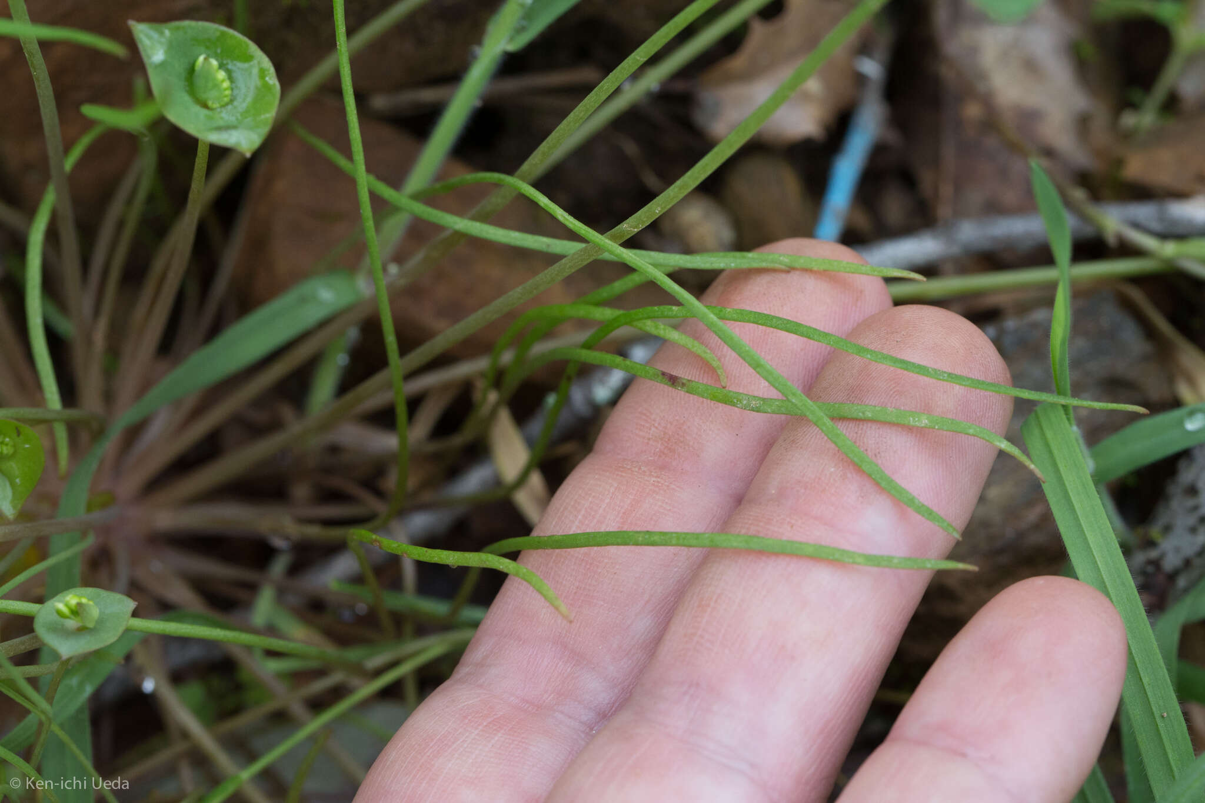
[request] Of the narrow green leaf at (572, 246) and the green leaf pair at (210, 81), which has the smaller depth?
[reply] the green leaf pair
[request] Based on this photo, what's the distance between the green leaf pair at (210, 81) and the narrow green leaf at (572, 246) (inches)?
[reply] 1.8 inches
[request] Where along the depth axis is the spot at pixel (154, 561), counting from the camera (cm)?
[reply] 19.0 centimetres
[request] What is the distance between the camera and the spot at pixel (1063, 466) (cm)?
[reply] 14.2 centimetres
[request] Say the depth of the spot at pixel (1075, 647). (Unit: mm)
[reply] 122 millimetres
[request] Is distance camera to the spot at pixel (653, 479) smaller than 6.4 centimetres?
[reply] no
